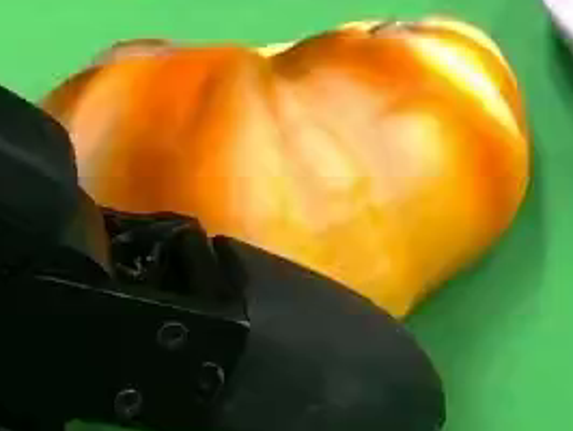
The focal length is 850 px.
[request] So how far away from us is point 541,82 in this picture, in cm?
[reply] Roughly 20.4 centimetres
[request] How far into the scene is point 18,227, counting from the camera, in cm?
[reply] Roughly 7.9 centimetres
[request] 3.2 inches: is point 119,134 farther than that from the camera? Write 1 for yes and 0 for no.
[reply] 1
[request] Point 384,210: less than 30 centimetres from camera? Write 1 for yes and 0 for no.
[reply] 1
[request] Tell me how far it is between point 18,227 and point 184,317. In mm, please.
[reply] Roughly 19 millimetres
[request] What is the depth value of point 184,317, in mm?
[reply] Roughly 87 millimetres
